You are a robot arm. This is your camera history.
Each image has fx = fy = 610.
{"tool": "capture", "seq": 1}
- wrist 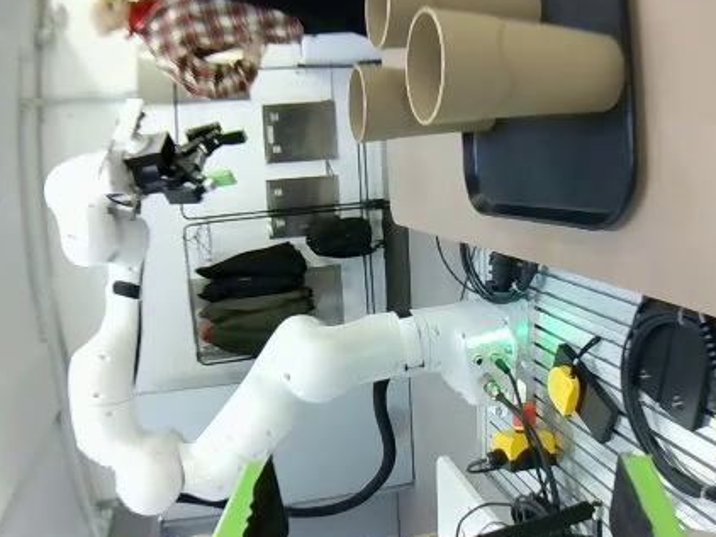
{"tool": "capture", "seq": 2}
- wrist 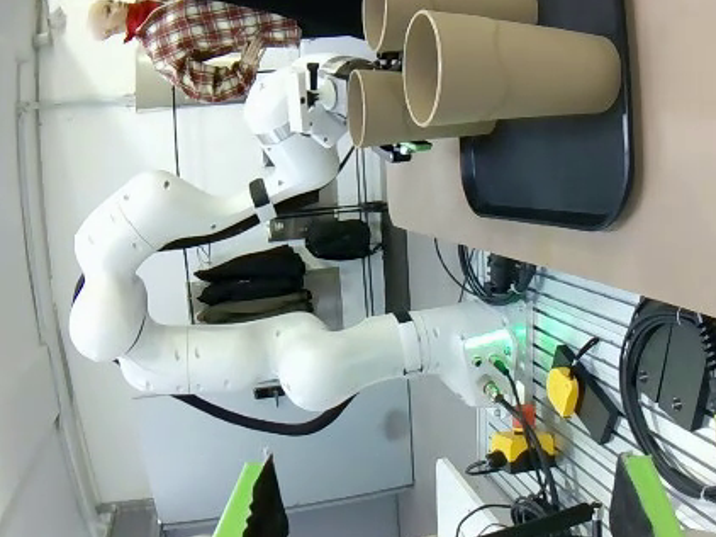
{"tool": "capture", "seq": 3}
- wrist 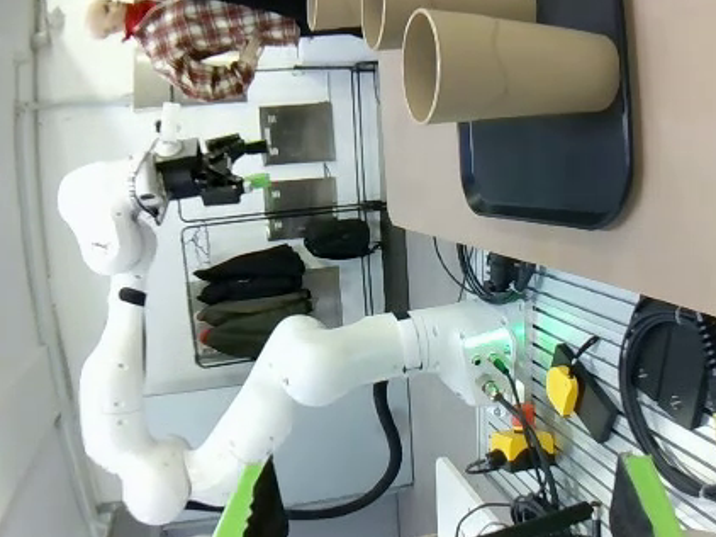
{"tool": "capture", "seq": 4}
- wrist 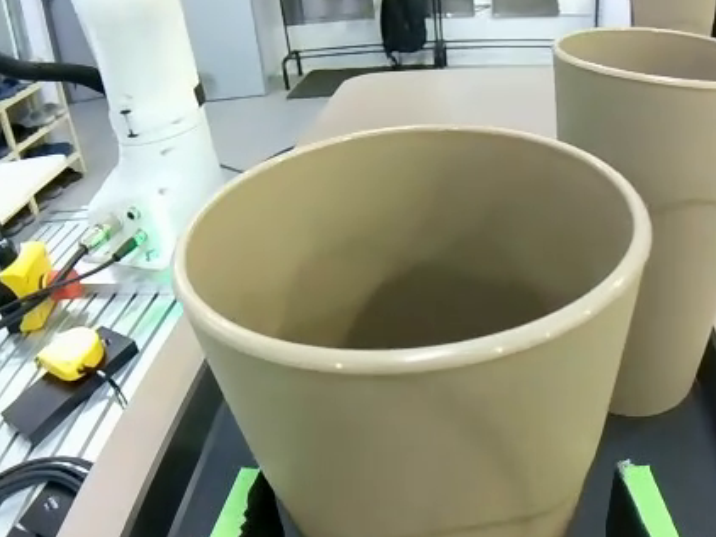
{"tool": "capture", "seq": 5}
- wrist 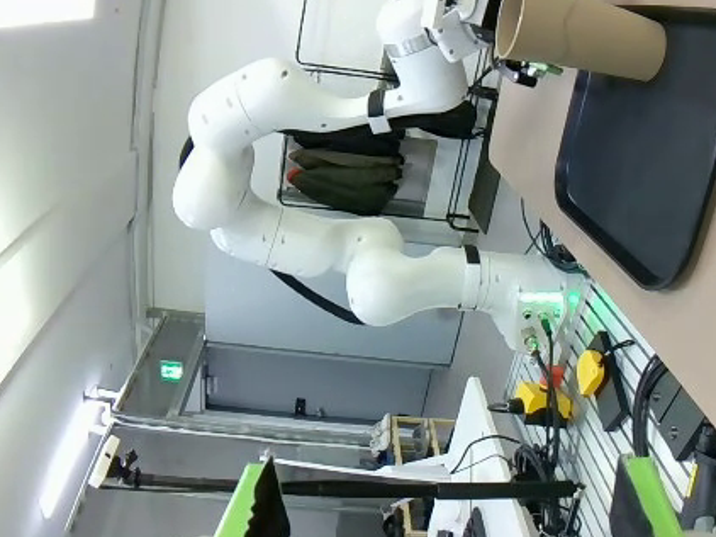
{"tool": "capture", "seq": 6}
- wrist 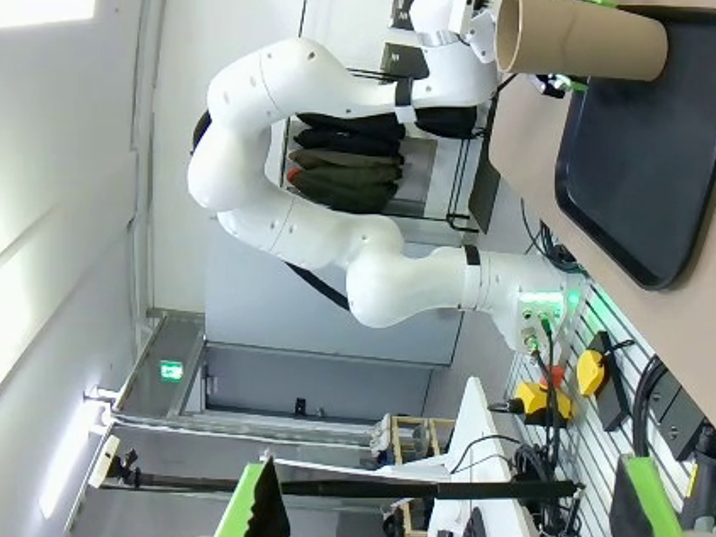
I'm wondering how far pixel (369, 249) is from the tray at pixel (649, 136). 21 inches
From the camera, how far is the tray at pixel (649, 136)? 22 inches
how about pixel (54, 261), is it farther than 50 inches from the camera yes
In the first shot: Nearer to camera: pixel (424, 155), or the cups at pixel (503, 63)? the cups at pixel (503, 63)
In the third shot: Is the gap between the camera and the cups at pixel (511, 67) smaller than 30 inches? yes
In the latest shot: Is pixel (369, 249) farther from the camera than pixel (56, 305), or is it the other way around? pixel (56, 305)
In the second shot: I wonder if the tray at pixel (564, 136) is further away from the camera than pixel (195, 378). no
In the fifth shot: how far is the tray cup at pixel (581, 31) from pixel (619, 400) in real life 21 inches
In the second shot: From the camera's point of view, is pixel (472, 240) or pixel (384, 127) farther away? pixel (472, 240)
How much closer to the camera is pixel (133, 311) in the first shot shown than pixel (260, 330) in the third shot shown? 120 inches
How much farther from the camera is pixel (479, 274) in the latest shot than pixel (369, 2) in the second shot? 18 inches
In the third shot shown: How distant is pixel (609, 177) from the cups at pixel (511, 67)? 5 inches
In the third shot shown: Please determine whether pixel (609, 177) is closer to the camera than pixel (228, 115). yes
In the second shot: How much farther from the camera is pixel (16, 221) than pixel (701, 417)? 116 inches
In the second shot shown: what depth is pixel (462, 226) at 32 inches
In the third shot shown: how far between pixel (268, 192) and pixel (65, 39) 74 inches
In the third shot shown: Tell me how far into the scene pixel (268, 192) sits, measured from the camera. 168 inches
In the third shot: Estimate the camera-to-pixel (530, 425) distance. 35 inches
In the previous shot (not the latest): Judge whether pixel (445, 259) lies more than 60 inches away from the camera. no
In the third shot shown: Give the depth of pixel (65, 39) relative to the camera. 151 inches
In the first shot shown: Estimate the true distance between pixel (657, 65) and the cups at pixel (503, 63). 5 inches
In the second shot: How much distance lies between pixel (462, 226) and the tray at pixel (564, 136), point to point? 11 inches
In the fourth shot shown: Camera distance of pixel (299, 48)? 157 inches
